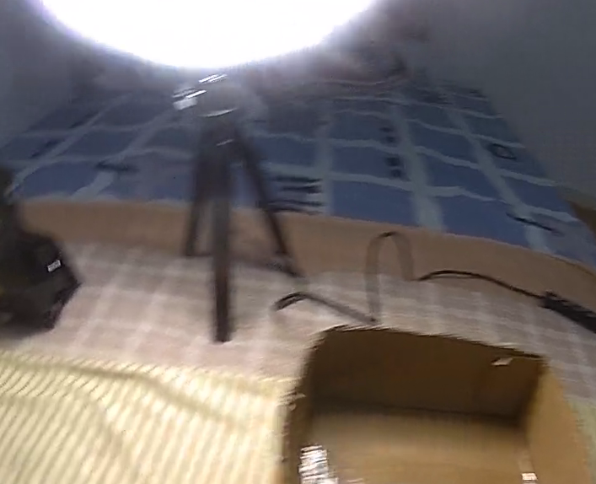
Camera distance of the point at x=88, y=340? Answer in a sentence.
The depth is 389 mm.
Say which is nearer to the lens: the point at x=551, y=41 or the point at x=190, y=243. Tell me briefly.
Closer: the point at x=190, y=243
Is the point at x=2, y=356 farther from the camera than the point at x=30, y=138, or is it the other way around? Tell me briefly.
Farther: the point at x=30, y=138
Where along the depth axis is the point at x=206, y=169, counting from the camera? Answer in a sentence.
It's about 395 mm away.
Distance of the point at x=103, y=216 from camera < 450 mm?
No.
